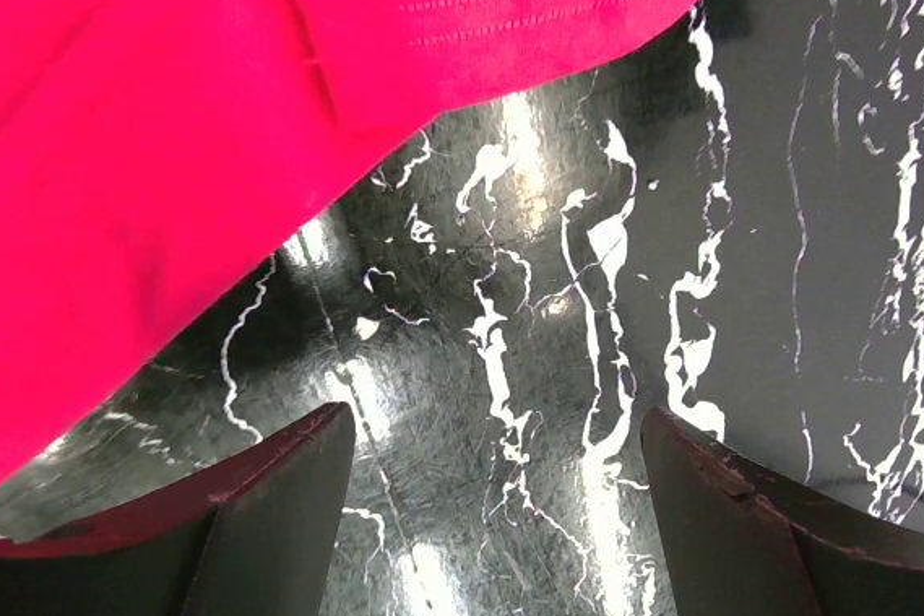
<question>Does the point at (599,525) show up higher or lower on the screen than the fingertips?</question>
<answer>lower</answer>
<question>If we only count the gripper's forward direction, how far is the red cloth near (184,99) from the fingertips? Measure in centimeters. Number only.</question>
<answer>3.8</answer>
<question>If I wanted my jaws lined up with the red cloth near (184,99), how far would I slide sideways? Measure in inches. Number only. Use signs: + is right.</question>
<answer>-2.5</answer>
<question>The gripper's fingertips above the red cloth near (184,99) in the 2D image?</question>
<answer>no</answer>
